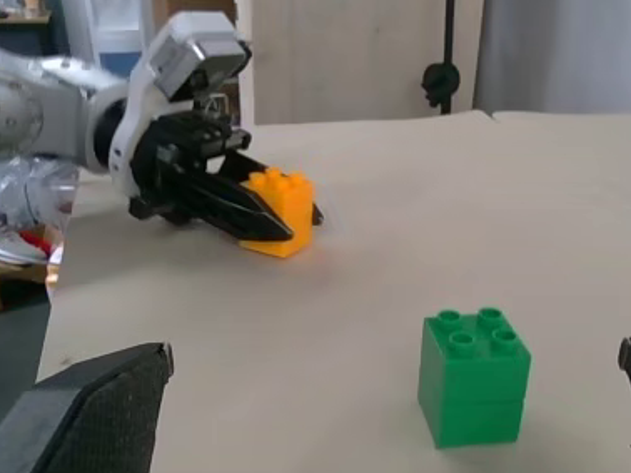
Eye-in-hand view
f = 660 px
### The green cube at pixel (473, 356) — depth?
23.1 cm.

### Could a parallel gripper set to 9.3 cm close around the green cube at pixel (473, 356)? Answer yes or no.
Yes.

